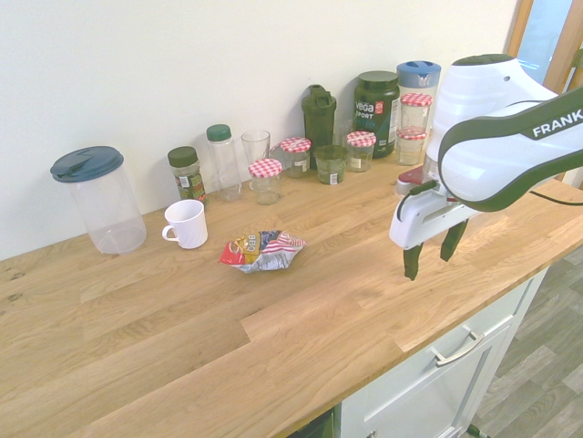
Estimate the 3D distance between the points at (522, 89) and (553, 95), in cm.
3.1
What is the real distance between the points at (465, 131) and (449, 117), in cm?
10.2
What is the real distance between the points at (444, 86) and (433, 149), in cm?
8.3
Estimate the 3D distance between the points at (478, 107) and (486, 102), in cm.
0.9
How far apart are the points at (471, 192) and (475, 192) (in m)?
0.004
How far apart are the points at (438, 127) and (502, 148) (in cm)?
14.8
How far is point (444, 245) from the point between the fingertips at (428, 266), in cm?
4.8
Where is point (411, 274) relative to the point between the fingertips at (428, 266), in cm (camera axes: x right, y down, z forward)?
-4.0, 0.8, -3.0
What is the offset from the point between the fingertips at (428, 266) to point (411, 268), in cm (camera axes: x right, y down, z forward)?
-4.3, -0.2, -3.8
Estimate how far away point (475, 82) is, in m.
0.420
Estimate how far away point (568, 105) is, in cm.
29.2
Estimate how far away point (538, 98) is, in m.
0.393
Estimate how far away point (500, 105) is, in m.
0.424
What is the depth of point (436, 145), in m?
0.490
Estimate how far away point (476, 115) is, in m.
0.435
